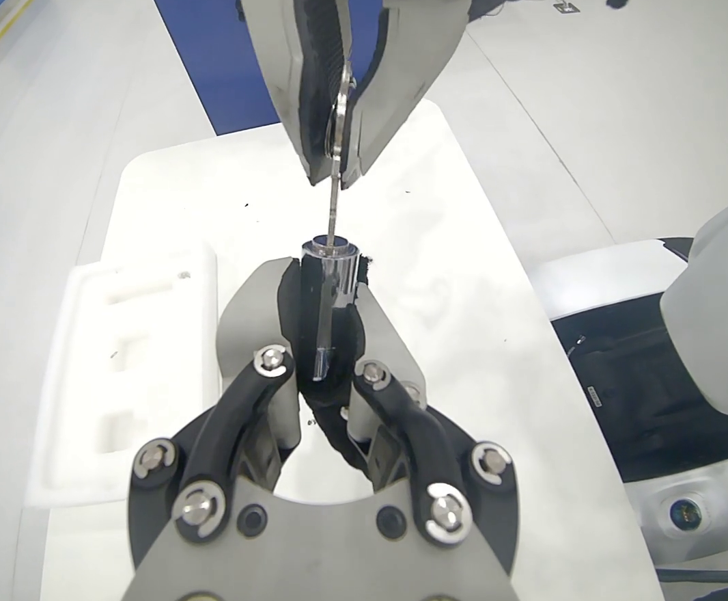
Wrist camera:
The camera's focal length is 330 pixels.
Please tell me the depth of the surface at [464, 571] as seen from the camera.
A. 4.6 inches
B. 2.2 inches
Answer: B
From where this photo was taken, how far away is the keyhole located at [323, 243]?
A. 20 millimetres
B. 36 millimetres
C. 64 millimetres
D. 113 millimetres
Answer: D
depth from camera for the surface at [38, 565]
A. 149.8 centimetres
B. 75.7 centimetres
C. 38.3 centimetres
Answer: B
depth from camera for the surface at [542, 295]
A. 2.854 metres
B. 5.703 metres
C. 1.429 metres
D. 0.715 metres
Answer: D
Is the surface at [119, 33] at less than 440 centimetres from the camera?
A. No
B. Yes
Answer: B
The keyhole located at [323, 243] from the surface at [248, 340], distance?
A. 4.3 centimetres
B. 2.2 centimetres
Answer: A
